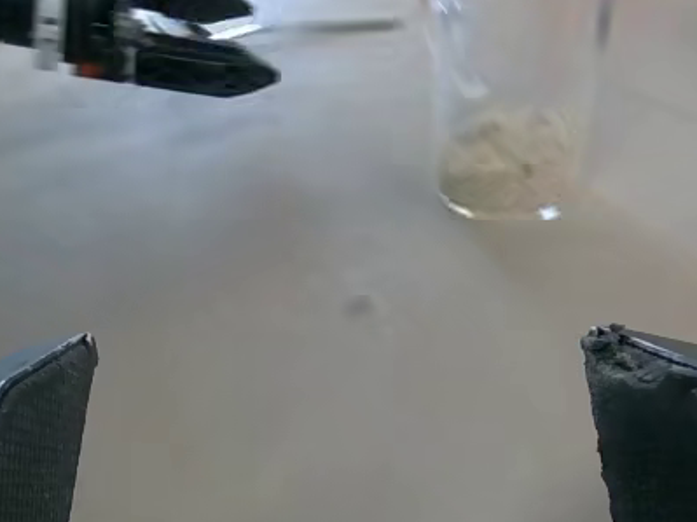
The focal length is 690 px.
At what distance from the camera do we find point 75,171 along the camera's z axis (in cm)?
37.7

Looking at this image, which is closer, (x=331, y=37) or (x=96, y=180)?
(x=96, y=180)

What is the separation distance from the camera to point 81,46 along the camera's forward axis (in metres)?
0.320

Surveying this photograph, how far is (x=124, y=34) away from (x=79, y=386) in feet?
0.882

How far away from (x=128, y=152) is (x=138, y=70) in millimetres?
70

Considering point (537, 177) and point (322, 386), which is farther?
point (537, 177)

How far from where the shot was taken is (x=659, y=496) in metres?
0.082

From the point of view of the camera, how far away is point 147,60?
1.080ft

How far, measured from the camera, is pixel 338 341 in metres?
0.256

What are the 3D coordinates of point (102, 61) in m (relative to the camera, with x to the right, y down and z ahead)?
(-0.118, -0.096, 0.325)

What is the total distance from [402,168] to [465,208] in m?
0.047

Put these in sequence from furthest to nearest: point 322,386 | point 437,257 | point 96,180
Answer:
point 96,180 → point 437,257 → point 322,386

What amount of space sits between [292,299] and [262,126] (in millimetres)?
156

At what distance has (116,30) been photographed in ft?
1.048

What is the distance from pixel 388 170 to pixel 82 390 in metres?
0.269

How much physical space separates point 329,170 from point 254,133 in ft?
0.210

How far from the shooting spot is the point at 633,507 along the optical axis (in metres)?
0.088

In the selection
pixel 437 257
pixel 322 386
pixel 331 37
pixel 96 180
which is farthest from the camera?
pixel 331 37

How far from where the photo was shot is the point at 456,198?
1.045 ft

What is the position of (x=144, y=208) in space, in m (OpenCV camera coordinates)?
(-0.103, -0.026, 0.340)

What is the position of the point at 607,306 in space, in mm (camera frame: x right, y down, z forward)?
(92, 17, 259)

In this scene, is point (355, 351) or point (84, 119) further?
point (84, 119)

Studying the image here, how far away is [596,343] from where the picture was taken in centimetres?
10.3
